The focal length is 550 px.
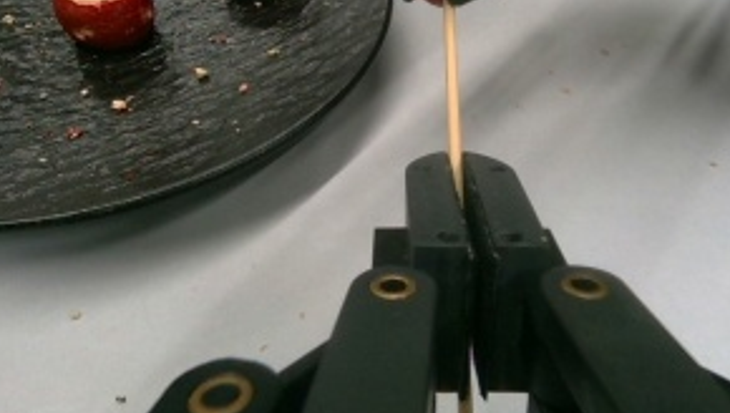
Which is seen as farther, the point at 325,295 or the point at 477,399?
the point at 325,295

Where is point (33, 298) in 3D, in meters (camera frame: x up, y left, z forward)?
(-0.023, 0.085, 0.147)

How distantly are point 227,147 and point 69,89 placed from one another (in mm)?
68

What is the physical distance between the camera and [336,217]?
16.3 cm

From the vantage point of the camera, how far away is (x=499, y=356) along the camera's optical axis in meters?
0.08

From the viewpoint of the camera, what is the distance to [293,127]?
0.15 metres

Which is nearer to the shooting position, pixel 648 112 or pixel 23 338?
pixel 23 338

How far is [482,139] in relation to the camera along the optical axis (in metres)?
0.18

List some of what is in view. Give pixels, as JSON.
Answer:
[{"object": "wooden skewer", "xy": [449, 81]}]

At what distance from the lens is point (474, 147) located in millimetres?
181

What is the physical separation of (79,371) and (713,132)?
0.21 metres

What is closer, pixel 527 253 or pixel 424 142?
pixel 527 253

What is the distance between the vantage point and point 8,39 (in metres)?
0.19

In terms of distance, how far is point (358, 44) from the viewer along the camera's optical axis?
0.583ft

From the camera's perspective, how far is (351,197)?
0.17 meters

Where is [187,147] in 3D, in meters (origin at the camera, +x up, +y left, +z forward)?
(0.017, 0.049, 0.155)

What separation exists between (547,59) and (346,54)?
86 mm

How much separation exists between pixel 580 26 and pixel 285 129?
0.475 ft
